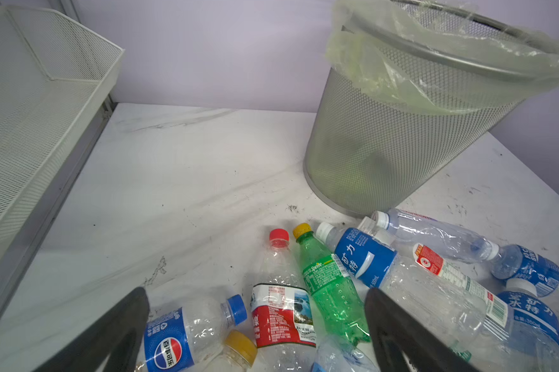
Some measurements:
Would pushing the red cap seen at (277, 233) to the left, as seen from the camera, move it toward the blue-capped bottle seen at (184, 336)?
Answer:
Yes
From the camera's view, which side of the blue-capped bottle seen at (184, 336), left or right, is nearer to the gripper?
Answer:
Right
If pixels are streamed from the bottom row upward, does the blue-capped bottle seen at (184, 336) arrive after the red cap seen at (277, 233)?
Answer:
No
